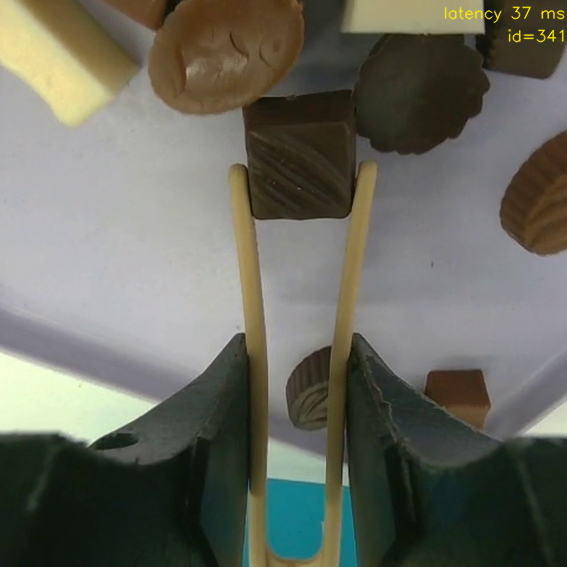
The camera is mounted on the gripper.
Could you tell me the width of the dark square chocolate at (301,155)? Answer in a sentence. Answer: Edge to edge, the dark square chocolate at (301,155) spans 23 mm.
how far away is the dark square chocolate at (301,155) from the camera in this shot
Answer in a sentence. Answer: The depth at the dark square chocolate at (301,155) is 110 mm.
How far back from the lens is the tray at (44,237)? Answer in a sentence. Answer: The tray at (44,237) is at a depth of 152 mm.
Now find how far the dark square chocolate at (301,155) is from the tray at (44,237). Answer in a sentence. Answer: Going straight from the tray at (44,237) to the dark square chocolate at (301,155) covers 89 mm.
